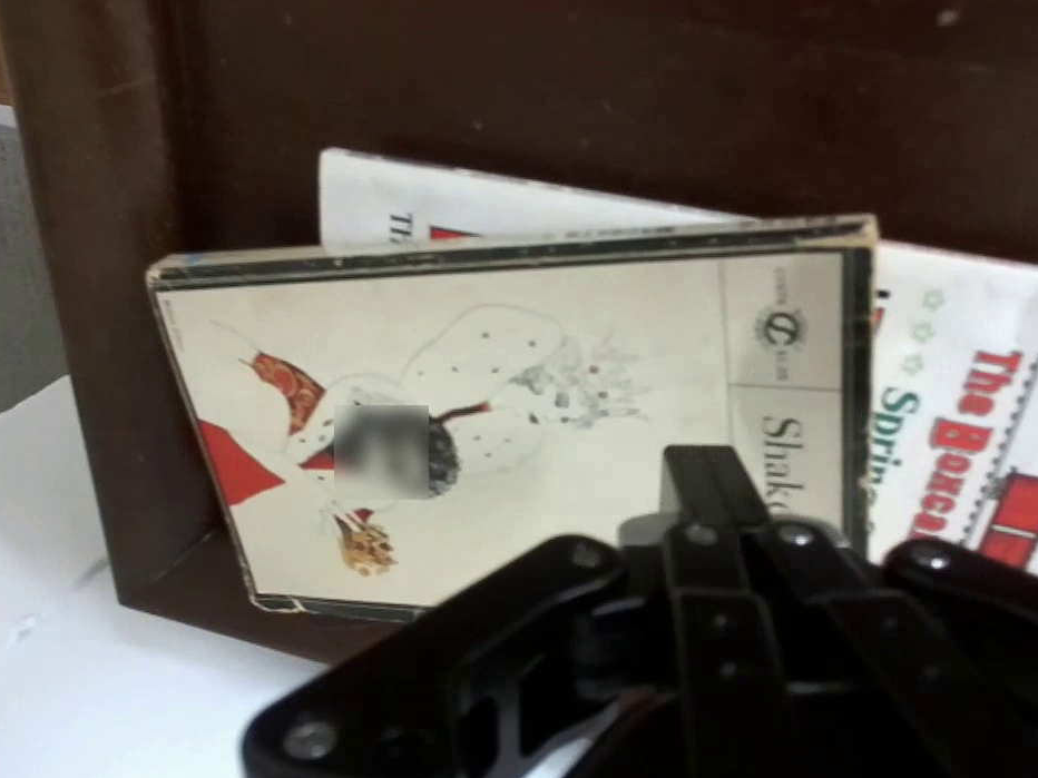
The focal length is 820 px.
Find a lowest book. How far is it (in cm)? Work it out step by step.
Location: (444, 390)
Edges: (200, 441), (869, 402)
Span in pixels = √((869 − 200)² + (441 − 402)²) = 670 px
Physical span ≈ 17.2 cm
Depth = focal length × physical span / span in pixels = 820 × 17.2 / 670 = 21.1 cm
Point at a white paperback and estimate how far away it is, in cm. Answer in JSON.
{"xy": [1014, 342], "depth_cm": 17.7}
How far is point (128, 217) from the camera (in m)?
0.228
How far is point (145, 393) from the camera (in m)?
0.254
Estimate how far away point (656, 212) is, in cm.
18.7
